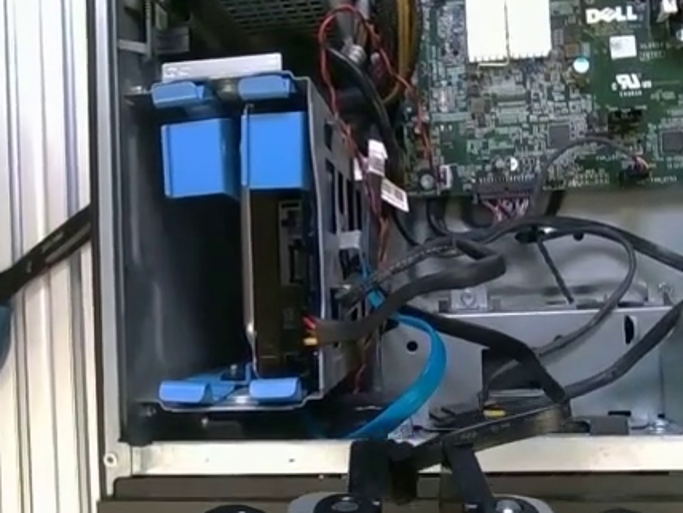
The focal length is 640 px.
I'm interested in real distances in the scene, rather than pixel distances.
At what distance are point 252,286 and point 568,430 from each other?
4.56 inches

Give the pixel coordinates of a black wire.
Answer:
(524,419)

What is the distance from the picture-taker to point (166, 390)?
8.41 inches

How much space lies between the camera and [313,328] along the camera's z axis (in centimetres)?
21.3

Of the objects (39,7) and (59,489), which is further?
(39,7)

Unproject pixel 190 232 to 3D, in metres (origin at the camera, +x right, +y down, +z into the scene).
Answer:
(-0.065, -0.010, 0.278)

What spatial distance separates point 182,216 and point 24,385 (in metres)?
0.208

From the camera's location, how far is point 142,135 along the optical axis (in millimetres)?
241

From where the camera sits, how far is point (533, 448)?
0.618 feet

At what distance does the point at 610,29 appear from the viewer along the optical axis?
33.9 cm

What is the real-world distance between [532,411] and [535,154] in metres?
0.202

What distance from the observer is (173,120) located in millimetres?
234

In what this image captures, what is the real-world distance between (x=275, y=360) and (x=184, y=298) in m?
0.072

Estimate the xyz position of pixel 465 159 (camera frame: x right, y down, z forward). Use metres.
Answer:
(0.068, -0.053, 0.346)

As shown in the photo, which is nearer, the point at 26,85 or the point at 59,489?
the point at 59,489

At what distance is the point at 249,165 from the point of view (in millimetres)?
223

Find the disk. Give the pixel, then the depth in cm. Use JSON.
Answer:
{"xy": [280, 285], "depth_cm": 22.3}

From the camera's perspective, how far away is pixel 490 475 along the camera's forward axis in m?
0.190

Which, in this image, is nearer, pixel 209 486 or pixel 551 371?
pixel 209 486
